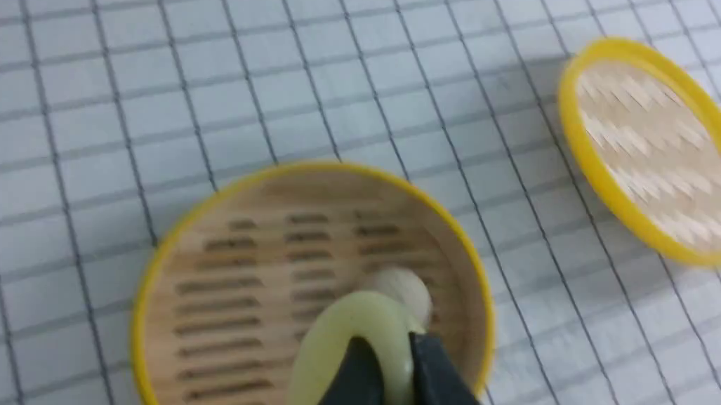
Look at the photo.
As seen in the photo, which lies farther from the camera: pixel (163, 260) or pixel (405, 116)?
It's pixel (405, 116).

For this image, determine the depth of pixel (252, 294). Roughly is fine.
Looks like 16 inches.

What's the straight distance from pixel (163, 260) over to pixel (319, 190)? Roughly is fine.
They're about 4 inches apart.

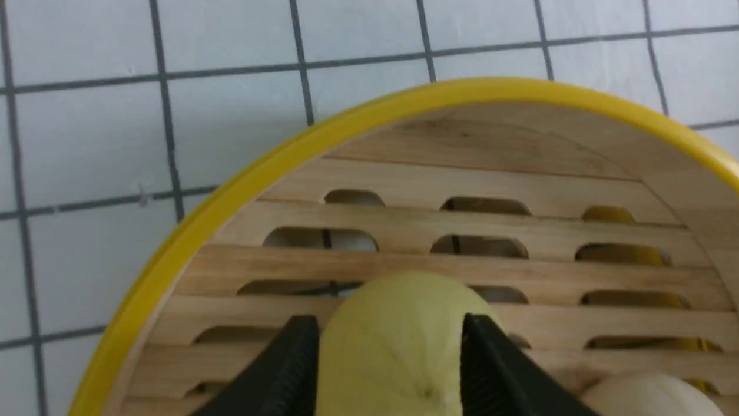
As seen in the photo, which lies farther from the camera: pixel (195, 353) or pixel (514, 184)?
It's pixel (514, 184).

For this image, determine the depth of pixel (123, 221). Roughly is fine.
Looks like 7 inches.

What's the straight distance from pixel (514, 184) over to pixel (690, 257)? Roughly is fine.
They're about 3 inches apart.

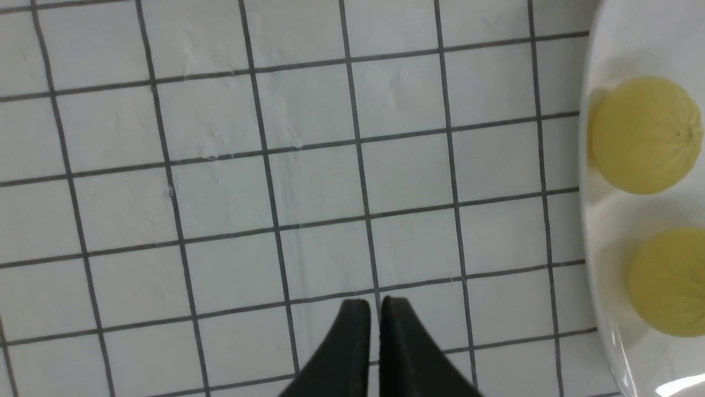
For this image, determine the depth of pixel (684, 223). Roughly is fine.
Looks like 11 inches.

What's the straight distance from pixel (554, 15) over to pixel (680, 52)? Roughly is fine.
They're about 3 inches apart.

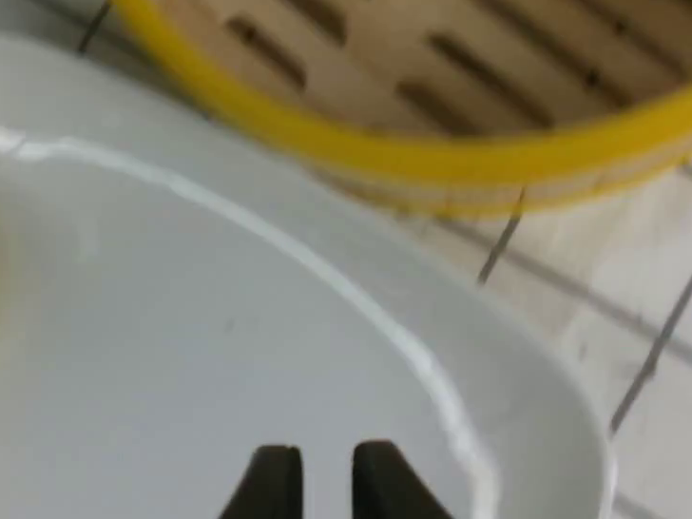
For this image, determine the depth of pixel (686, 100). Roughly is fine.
Looks like 7 inches.

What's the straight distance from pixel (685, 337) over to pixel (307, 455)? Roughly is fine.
They're about 4 inches apart.

